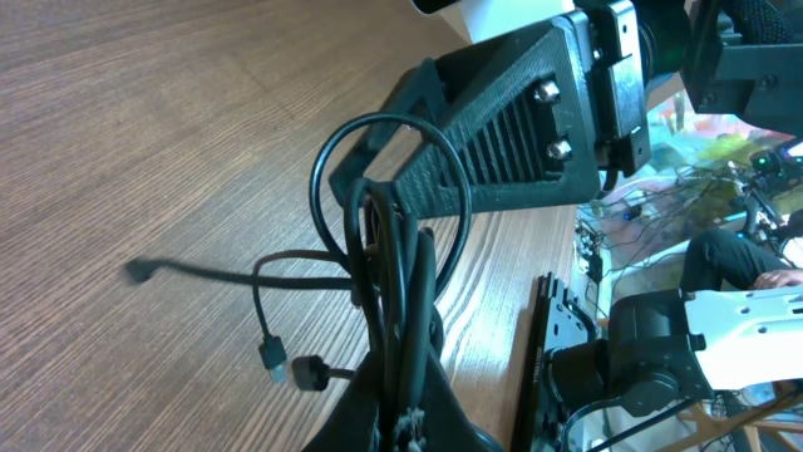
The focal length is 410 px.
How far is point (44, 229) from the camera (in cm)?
24.8
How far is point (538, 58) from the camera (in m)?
0.133
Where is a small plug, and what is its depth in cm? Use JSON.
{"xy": [271, 349], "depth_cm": 29.4}
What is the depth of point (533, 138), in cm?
14.3
